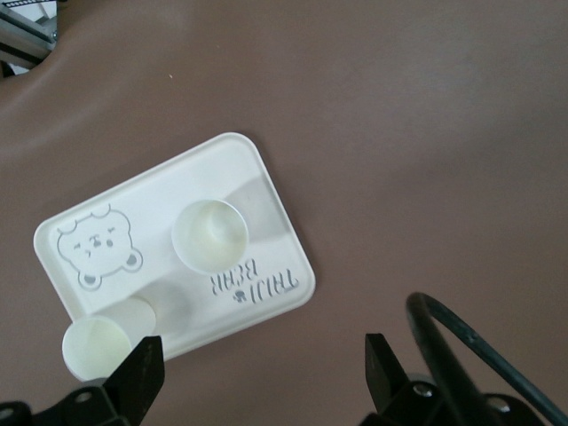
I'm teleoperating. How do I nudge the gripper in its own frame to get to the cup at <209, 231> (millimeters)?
Left: 80 millimeters, up: 9 millimeters, forward: 259 millimeters

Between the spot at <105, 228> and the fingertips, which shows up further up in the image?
The spot at <105, 228>

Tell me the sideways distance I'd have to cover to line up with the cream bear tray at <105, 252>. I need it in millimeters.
Left: 216 millimeters

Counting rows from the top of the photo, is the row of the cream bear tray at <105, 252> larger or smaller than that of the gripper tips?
Smaller

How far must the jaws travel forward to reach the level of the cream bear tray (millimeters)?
Approx. 270 millimeters

